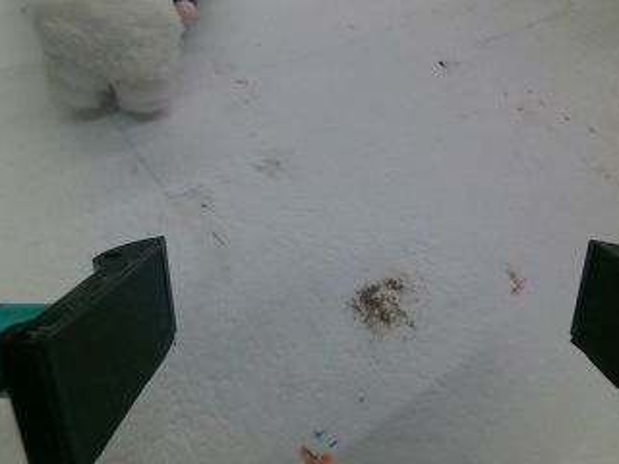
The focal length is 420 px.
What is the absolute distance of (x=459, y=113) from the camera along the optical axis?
214 mm

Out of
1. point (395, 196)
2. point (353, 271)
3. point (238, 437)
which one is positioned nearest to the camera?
point (238, 437)

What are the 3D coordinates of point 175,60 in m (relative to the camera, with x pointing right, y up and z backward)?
(-0.053, 0.068, -0.169)

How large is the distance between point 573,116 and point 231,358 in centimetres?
21.9

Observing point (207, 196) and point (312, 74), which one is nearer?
point (207, 196)

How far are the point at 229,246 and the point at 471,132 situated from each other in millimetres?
134

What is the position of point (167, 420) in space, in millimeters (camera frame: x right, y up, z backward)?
(-41, -54, -122)

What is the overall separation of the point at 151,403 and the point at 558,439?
12.6 centimetres

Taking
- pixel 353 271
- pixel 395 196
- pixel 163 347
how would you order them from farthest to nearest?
pixel 395 196 → pixel 353 271 → pixel 163 347

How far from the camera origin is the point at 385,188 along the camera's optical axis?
0.589 feet

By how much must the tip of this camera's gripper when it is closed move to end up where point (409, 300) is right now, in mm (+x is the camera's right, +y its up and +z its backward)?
(21, -17, -38)

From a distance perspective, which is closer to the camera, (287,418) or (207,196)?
(287,418)

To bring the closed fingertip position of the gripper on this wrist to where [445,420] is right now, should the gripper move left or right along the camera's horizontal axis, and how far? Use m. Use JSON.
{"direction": "right", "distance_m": 0.027}

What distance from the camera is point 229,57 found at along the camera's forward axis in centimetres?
21.7

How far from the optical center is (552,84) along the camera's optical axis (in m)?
0.239

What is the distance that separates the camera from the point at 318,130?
19.5 cm

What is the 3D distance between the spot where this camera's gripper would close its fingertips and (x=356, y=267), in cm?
4.4

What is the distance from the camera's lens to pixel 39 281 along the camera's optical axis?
140 mm

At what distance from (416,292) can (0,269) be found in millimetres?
141

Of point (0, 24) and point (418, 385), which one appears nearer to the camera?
point (418, 385)

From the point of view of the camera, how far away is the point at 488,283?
0.159 metres

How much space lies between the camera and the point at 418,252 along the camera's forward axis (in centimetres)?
16.3

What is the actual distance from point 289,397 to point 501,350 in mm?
76

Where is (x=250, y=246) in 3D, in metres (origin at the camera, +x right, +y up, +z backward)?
(-0.022, -0.005, -0.157)

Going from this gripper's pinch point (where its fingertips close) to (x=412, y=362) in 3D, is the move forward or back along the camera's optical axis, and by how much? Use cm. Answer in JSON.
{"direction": "forward", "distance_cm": 2.6}

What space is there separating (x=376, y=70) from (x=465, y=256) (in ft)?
0.386

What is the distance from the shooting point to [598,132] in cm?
21.9
